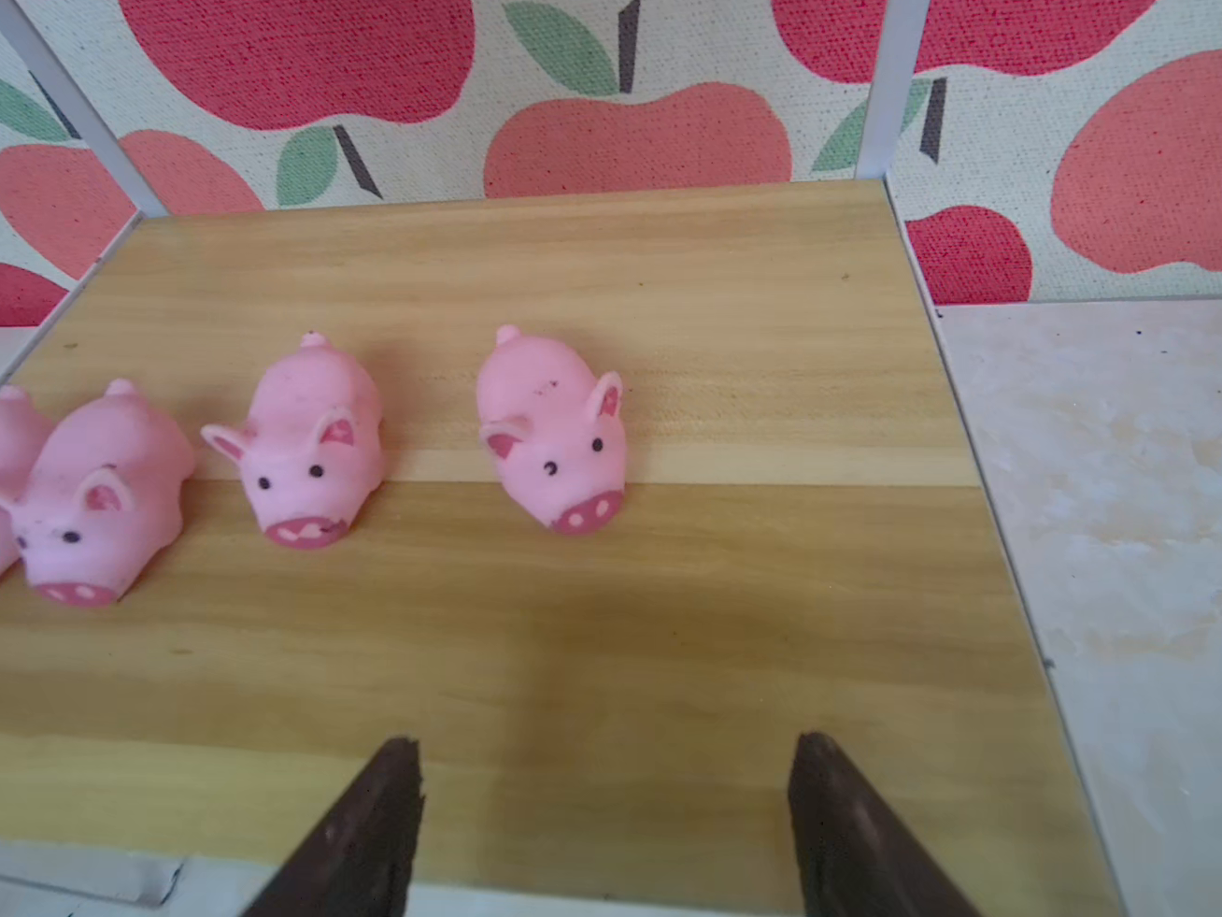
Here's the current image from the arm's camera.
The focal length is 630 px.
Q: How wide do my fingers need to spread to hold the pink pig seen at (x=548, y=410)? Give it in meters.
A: 0.030 meters or so.
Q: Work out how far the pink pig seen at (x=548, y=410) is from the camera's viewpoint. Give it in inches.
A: Maybe 5.4 inches.
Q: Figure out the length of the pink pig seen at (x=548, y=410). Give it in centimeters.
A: Estimated 4.4 centimeters.
